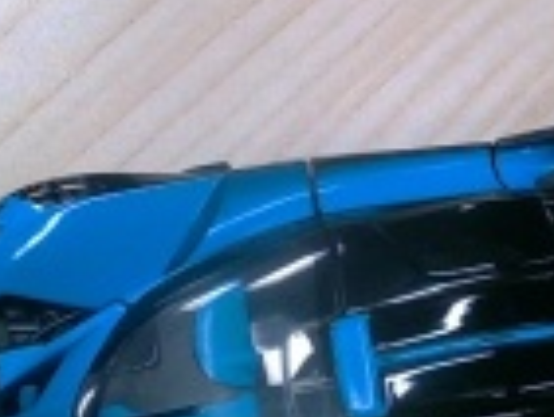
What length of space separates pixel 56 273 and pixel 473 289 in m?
0.05

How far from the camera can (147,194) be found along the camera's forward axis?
0.11 m

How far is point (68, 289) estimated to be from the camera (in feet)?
0.33

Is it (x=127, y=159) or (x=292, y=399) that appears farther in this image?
(x=127, y=159)

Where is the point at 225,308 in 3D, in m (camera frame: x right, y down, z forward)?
(-0.006, 0.012, 0.098)

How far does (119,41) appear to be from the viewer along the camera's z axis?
0.15m

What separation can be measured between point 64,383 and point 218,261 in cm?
2.2

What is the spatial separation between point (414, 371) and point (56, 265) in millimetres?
43

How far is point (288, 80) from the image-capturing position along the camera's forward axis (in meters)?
0.15

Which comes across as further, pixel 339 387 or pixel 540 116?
pixel 540 116

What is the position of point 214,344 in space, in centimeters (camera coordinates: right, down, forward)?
(-0.7, 1.6, 9.7)

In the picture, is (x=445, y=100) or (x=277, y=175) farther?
(x=445, y=100)

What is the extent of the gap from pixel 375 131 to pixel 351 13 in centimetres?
2.5

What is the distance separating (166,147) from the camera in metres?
0.14

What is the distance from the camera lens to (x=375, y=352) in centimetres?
9.2

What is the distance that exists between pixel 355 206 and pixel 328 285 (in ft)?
0.04

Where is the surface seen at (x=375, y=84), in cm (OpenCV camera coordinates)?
(1.7, -2.1, 14.6)

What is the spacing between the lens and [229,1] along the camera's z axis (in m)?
0.16

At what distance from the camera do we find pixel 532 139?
0.11 meters

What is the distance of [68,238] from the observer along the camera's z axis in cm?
10.4
